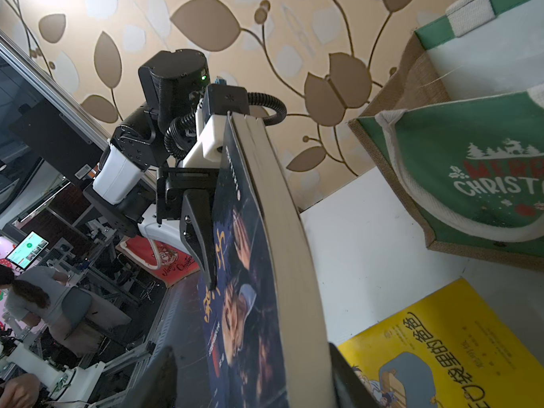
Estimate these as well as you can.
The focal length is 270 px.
Please state the horizontal and vertical adjustment that aligns the gripper's axis with the canvas bag near column 486, row 131. Tell me briefly.
Answer:
The move is 205 mm right and 42 mm up.
For this image, determine the depth of the canvas bag near column 486, row 131. Tell me briefly.
Answer:
Approximately 226 mm.
